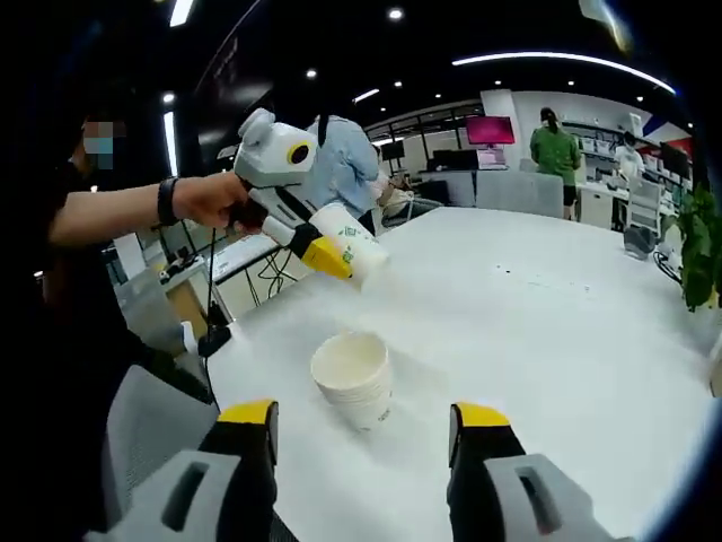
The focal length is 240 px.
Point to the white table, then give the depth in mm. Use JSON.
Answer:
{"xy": [542, 339], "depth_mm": 284}

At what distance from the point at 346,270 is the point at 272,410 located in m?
0.154

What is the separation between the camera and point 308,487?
188 mm

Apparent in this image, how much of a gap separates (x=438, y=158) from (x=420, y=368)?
4.706 metres

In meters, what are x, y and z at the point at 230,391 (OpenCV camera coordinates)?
(-0.228, 0.175, 0.340)

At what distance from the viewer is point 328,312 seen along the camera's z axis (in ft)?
1.623

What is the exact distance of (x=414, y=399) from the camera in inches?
10.66

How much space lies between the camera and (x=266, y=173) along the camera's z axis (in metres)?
0.196

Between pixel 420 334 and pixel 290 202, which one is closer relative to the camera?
pixel 290 202

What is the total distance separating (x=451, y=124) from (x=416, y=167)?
1.357m

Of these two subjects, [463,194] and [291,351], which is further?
[463,194]

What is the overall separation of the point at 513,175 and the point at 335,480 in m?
1.187

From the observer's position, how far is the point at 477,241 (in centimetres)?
65.7

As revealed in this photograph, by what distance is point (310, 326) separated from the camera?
0.462m

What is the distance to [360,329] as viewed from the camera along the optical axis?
1.379ft

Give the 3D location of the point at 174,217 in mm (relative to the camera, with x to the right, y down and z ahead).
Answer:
(-233, -90, 217)

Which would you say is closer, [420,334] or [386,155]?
[420,334]

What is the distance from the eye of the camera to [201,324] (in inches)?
60.65
